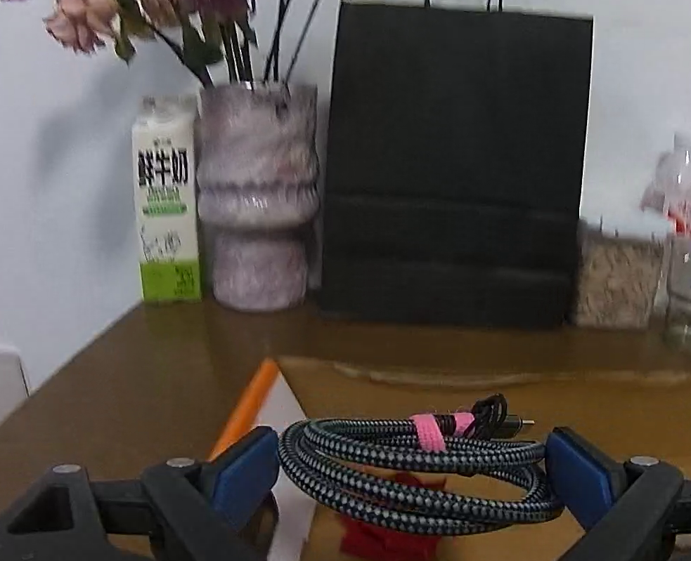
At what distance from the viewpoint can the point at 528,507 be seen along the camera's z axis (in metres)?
0.12

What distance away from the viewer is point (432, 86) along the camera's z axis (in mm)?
476

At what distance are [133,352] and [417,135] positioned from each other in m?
0.34

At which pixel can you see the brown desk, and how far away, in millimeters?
(89, 399), 388 millimeters

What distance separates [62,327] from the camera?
75.3 centimetres

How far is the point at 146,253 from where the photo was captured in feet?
1.88

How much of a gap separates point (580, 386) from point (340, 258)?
11.76 inches

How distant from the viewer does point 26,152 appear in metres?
0.67

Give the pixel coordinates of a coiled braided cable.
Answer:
[420,469]

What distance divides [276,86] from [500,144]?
0.22 meters

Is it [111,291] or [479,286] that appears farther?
[111,291]

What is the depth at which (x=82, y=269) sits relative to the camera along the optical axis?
2.343 feet

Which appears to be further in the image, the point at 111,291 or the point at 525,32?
the point at 111,291

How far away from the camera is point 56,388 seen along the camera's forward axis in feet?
1.31

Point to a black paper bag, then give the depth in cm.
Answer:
(453, 167), 49.3 cm

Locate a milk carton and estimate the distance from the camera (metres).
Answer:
[169, 202], 0.560 metres

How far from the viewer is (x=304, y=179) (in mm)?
532

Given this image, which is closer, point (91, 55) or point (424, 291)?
point (424, 291)

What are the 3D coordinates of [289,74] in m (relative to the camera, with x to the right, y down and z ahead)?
(-0.066, -0.225, 0.542)

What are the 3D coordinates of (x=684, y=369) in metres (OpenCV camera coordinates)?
(0.327, 0.085, 0.429)

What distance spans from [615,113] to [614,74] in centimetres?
4.8
